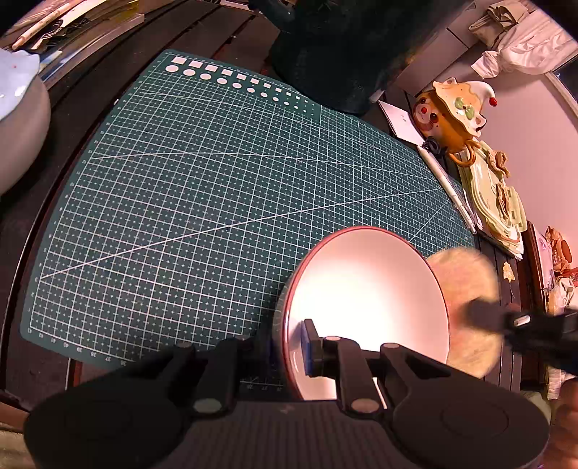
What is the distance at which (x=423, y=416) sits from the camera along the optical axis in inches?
1.99

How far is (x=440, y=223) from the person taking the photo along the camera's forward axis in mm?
283

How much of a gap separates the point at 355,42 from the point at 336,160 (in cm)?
12.8

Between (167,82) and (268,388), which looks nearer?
(268,388)

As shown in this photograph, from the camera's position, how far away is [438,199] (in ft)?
0.98

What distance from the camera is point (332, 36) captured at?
0.19m

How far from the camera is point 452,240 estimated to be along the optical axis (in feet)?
0.93

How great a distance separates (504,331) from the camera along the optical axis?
0.12 meters

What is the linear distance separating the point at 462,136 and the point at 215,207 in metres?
0.35

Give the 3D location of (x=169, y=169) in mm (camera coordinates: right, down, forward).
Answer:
(-84, -67, 170)

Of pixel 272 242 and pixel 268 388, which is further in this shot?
pixel 272 242

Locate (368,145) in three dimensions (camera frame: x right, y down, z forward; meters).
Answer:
(0.090, -0.131, 0.268)

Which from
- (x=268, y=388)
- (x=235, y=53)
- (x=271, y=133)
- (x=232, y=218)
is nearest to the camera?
(x=268, y=388)

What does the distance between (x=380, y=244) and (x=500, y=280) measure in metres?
0.34

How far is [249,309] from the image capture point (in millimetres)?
169

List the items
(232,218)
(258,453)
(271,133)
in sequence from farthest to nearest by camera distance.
(271,133), (232,218), (258,453)

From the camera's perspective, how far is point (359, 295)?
157mm

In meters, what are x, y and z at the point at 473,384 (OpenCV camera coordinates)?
(0.055, 0.036, 0.059)

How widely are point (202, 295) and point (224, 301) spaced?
15mm

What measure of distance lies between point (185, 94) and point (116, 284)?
17.4 centimetres

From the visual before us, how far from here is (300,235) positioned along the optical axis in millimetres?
199

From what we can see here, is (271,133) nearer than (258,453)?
No

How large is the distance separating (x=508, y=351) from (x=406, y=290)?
33.5 cm
